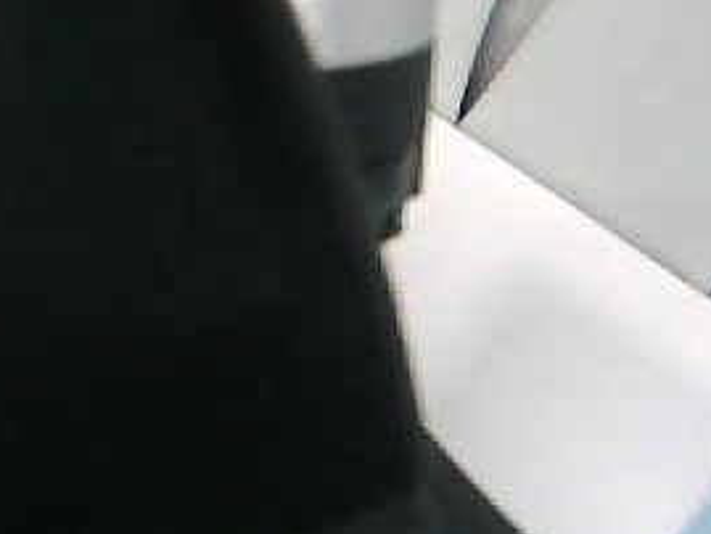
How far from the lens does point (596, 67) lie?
53.1 centimetres

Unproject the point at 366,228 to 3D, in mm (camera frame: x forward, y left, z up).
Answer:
(71, -1, 2)

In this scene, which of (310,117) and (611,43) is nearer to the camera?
(310,117)

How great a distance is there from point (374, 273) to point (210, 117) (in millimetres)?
13

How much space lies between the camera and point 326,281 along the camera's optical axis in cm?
6.9

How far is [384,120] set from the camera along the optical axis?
0.288ft

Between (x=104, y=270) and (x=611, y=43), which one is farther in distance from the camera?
(x=611, y=43)

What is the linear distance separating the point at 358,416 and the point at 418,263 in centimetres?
46.3

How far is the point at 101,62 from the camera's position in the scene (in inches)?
2.49

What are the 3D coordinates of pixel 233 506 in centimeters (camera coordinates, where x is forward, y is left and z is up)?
(7.7, 0.7, -1.4)

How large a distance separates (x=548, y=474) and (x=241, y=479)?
0.438 m

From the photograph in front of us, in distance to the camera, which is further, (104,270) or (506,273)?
(506,273)

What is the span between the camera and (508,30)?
0.553 m

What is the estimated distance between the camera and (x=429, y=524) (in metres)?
0.087

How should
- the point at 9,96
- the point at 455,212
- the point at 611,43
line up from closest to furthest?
the point at 9,96 < the point at 611,43 < the point at 455,212

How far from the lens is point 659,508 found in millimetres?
513

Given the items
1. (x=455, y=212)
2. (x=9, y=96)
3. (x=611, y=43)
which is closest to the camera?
(x=9, y=96)

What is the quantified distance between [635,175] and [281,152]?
0.511 metres

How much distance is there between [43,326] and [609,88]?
0.485 metres

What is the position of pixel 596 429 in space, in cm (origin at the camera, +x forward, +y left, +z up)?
(52.3, -9.0, -6.1)

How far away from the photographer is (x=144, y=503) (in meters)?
0.074

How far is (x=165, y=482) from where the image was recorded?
0.073 metres

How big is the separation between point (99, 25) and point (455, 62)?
521 millimetres
